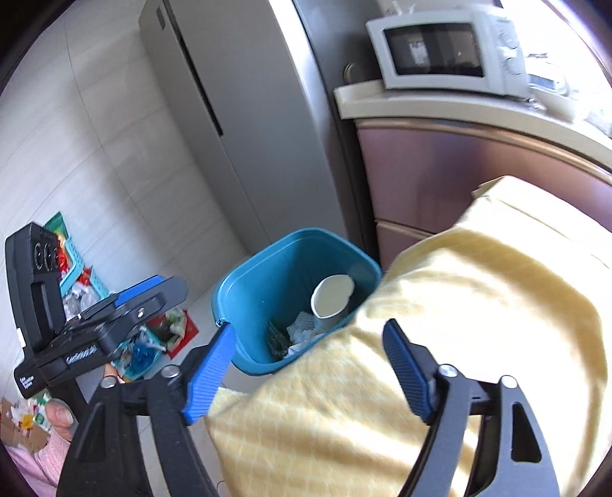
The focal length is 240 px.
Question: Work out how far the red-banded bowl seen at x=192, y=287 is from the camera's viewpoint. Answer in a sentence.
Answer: I can't tell, because I don't see any red-banded bowl.

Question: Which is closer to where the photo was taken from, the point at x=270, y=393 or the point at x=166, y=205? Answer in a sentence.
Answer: Between the point at x=270, y=393 and the point at x=166, y=205, the one that comes first in depth is the point at x=270, y=393.

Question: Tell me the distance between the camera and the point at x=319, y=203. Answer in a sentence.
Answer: The point at x=319, y=203 is at a depth of 700mm.

